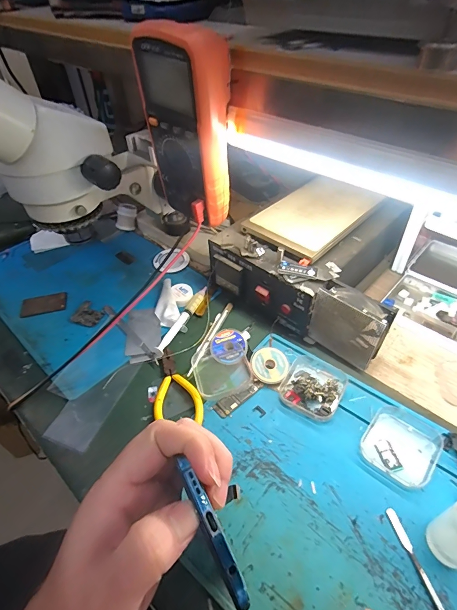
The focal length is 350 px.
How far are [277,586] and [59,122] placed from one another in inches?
17.93

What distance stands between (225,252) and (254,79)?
7.75 inches

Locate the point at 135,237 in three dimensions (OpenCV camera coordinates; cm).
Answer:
(-16.9, -12.1, 63.5)

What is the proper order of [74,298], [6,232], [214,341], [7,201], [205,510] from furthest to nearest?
1. [7,201]
2. [6,232]
3. [74,298]
4. [214,341]
5. [205,510]

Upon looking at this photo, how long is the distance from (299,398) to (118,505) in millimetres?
250

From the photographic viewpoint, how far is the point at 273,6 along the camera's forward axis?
27.9cm

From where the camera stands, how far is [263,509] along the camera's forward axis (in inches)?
12.43

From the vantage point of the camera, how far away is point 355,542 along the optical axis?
0.968ft

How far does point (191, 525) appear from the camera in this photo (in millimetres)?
165

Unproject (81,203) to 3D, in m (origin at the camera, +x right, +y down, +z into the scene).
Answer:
(-0.175, -0.121, 0.418)

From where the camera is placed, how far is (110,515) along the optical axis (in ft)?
0.55

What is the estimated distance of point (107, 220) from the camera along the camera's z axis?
0.66 metres

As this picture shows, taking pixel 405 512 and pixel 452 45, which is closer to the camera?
pixel 452 45

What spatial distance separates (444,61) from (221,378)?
339 millimetres

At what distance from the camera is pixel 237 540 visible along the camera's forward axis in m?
0.30

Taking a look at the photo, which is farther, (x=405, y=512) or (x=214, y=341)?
(x=214, y=341)

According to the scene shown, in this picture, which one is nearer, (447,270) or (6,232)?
(447,270)

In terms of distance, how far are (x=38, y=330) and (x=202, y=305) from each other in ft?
0.74

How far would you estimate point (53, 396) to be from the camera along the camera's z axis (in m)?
0.41

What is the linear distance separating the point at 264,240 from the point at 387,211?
192 mm

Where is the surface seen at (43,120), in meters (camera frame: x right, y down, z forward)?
(-0.177, -0.176, 0.336)

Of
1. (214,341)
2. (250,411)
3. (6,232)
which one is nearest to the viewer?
(250,411)

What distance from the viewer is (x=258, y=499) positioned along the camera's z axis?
1.055 feet
